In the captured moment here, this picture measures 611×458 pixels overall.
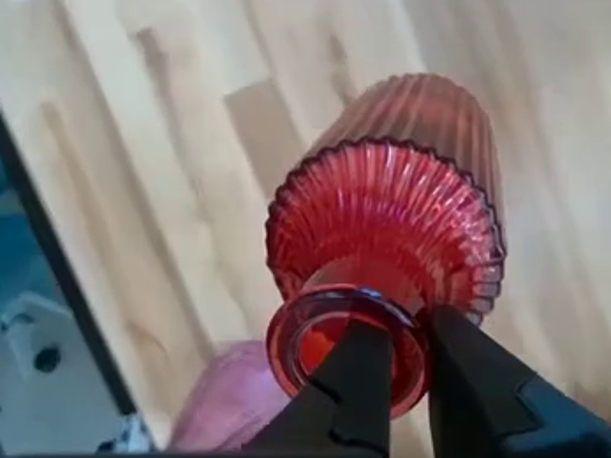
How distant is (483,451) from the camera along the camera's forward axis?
0.231ft

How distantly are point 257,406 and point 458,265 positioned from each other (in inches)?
11.36

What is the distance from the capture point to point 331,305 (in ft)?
0.326

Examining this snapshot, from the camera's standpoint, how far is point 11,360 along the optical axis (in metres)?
1.667

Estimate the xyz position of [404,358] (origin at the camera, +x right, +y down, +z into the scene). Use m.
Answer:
(0.017, 0.022, 0.098)

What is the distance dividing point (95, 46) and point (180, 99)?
0.075 m

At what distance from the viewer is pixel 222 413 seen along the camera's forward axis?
375 mm

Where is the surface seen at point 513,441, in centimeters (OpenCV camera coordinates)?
(2.3, 2.3, 6.1)

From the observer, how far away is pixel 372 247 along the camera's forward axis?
0.384 ft

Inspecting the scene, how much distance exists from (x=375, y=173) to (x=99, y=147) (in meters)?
0.357

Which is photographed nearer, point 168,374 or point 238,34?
point 238,34

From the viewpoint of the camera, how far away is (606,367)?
1.084 feet

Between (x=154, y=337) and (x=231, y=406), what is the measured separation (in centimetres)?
10.8

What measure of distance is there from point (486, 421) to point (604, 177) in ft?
0.937

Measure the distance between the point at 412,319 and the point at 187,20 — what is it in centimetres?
33.6

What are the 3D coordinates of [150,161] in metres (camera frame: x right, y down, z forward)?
(-0.110, -0.048, 0.419)

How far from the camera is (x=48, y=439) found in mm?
1726

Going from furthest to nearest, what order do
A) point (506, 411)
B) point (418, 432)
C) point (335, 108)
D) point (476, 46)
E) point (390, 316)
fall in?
point (418, 432) → point (335, 108) → point (476, 46) → point (390, 316) → point (506, 411)

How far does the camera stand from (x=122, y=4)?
39.7 centimetres

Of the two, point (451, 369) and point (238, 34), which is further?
point (238, 34)

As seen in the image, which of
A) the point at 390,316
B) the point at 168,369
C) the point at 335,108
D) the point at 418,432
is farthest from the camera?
the point at 168,369

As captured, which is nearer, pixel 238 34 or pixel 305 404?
pixel 305 404

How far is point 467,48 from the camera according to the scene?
320 mm
